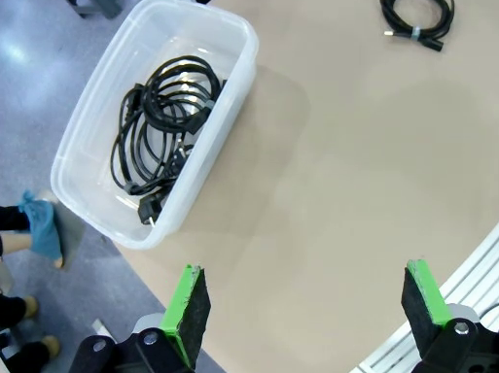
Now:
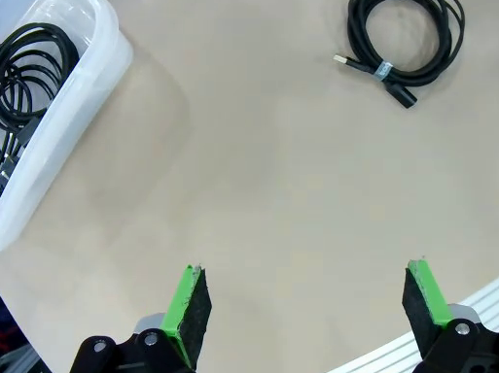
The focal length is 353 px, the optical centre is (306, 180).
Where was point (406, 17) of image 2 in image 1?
[415, 2]
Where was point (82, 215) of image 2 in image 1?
[240, 188]
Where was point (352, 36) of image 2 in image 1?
[388, 18]
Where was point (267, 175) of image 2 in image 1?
[371, 116]
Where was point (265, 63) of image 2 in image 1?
[344, 51]
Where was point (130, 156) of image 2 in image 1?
[272, 132]
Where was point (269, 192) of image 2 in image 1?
[376, 127]
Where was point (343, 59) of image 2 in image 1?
[390, 33]
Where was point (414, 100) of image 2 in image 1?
[442, 44]
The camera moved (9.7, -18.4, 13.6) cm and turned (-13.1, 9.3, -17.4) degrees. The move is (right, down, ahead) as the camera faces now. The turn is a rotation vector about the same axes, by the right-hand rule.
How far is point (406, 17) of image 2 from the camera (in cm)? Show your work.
Match in image 1: (415, 2)
Lens distortion: too large to triangulate
Depth by eye ≈ 35.0 cm
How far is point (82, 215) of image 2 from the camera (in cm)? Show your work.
Match in image 1: (240, 188)
Lens distortion: too large to triangulate
Depth by eye ≈ 34.6 cm
